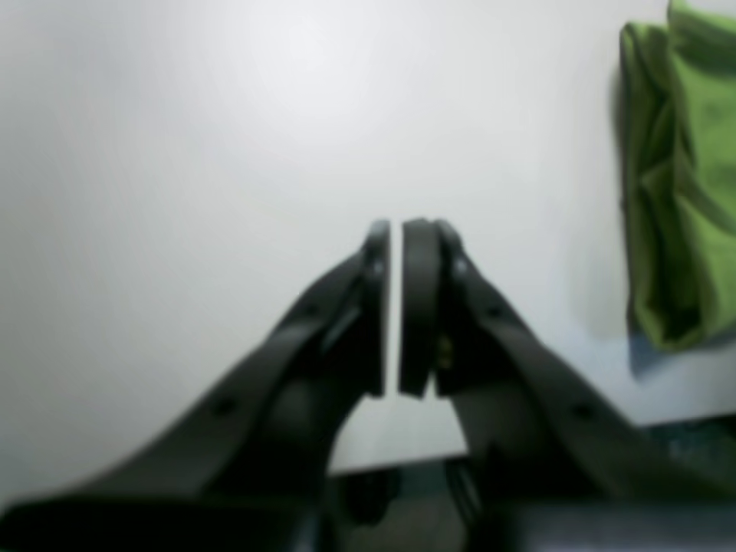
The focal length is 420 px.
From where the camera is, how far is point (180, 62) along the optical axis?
167 millimetres

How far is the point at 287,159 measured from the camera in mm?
182

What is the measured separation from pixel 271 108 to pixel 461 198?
0.10 metres

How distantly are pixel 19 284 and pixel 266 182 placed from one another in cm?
9.3

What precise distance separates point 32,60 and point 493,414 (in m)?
0.19

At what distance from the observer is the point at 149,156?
0.545 ft

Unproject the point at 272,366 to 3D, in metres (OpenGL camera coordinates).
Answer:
(-0.016, -0.015, -0.072)

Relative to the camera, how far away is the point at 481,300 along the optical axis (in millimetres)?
85

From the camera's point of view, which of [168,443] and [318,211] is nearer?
[168,443]

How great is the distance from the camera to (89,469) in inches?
6.55

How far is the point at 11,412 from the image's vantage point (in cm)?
15.8

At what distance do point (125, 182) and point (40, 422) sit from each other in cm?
9.3

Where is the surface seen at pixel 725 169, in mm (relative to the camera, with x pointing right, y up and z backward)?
(212, 63, -227)

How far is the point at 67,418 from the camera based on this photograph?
0.536 feet

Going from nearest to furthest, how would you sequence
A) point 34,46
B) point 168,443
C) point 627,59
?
1. point 168,443
2. point 34,46
3. point 627,59

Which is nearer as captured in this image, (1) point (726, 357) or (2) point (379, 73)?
(2) point (379, 73)

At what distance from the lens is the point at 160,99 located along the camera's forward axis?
16.6 cm

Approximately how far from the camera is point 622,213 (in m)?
0.25

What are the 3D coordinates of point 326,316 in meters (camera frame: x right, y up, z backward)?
(-0.008, -0.008, -0.084)

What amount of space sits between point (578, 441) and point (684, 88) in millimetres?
261

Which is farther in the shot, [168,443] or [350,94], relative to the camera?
[350,94]

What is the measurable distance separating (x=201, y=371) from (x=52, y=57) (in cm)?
12.5

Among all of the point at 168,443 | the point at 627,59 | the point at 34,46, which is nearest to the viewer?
the point at 168,443
